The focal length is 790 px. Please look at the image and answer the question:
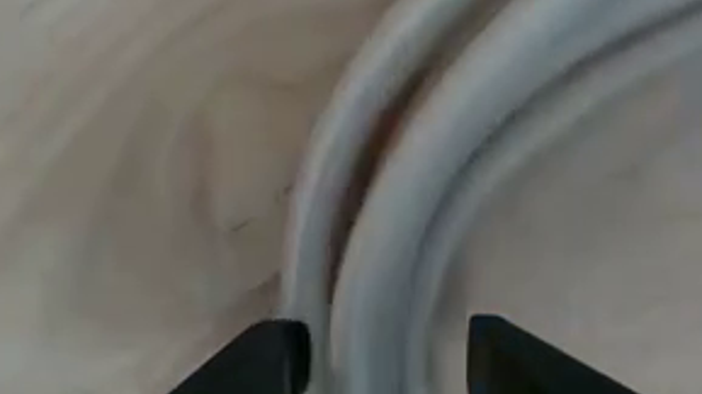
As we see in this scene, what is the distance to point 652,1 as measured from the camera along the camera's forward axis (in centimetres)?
9.0

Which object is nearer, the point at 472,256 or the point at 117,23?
the point at 117,23

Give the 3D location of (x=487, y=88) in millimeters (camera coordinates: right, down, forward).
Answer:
(15, -12, 90)

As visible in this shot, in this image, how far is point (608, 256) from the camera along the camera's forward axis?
109 mm

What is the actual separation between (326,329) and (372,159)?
0.079ft

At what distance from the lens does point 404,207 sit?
0.09 metres

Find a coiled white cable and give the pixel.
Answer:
(535,30)

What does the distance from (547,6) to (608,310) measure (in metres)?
0.05

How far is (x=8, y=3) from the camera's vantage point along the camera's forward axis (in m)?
0.08

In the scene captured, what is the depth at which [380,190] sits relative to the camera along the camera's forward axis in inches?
3.72

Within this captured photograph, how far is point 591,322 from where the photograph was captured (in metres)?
0.11

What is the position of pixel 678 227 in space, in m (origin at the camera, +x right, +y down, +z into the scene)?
(0.044, 0.004, 0.109)

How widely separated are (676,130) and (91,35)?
73mm

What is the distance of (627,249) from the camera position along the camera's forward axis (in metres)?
0.11

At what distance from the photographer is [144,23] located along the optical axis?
8.4 cm
